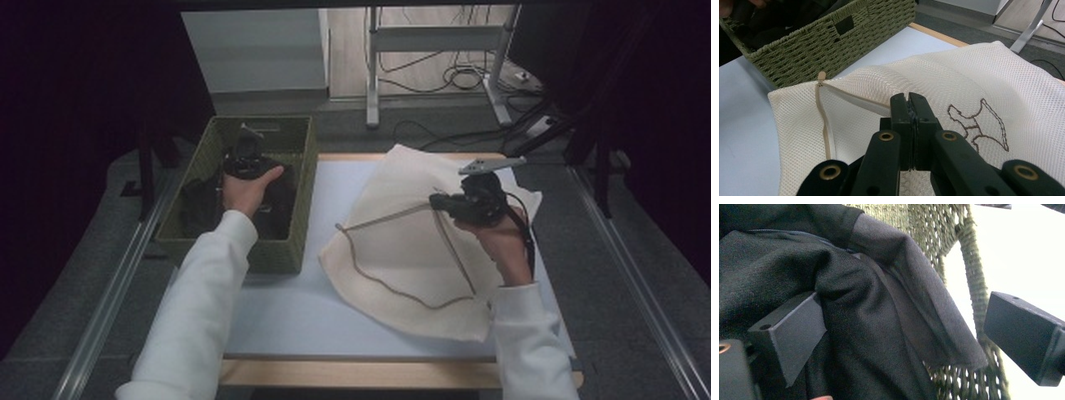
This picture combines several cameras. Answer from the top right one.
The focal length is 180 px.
Operator: camera to the point at column 908, row 21 longer than camera to the point at column 1064, row 131?
Robot: yep
Operator: Note to self: check how much farther the point at column 742, row 100 is from the camera than the point at column 775, row 149. In mm, please.
Robot: 73 mm
Operator: Seen from the camera, which is farther off, the point at column 777, row 181 or the point at column 915, row 39?
Robot: the point at column 915, row 39
Operator: How far is the point at column 1022, row 120 from where the picture was taken (mm)?
Robot: 275 mm
Operator: I want to know how far the point at column 1064, row 131 is from the point at column 777, row 181. In mm, please.
Robot: 432 mm
Operator: What's the straight distance from the point at column 742, row 100 over to the point at column 775, row 149 (mm)?
Robot: 160 mm
